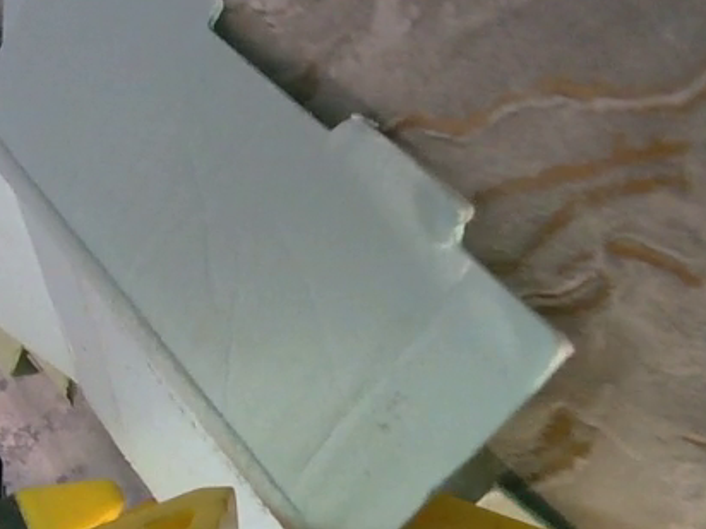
point (669,497) camera distance	7.4 centimetres
foreground pick, point (79,226) vs point (26,433)	point (79,226)
point (501,52) camera depth	6.2 centimetres
